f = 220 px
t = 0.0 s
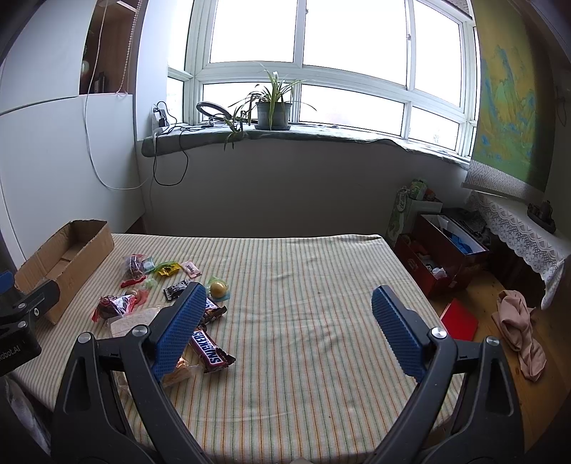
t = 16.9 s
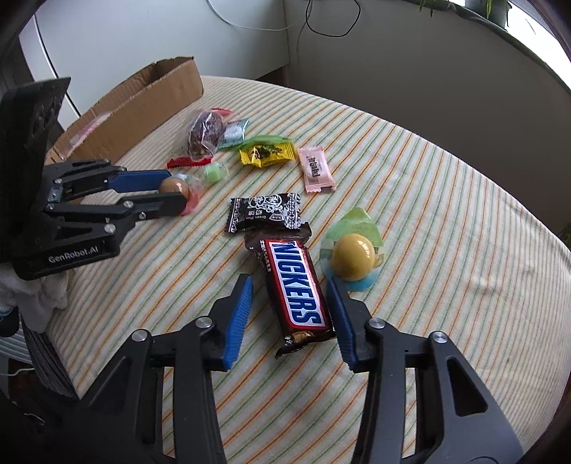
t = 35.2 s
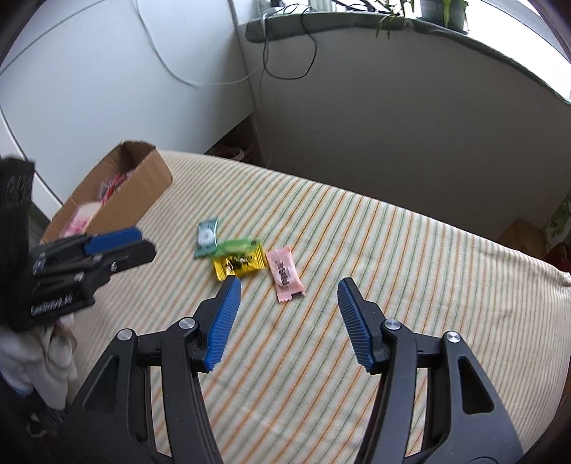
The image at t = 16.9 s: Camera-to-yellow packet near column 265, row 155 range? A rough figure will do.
Roughly 17 centimetres
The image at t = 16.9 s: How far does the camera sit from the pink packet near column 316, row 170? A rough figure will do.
Roughly 16 centimetres
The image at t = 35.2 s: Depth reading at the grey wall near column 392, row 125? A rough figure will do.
Roughly 47 centimetres
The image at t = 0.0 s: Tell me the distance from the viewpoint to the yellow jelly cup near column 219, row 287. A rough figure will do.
Roughly 31 centimetres
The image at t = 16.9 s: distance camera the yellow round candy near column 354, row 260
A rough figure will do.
Roughly 12 centimetres
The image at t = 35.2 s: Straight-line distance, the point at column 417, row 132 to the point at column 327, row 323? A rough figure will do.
Roughly 52 centimetres
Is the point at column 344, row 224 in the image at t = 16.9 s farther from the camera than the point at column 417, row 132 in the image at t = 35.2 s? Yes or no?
No
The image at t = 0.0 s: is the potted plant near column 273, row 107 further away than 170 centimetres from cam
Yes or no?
No
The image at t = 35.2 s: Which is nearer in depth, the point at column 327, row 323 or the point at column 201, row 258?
The point at column 327, row 323
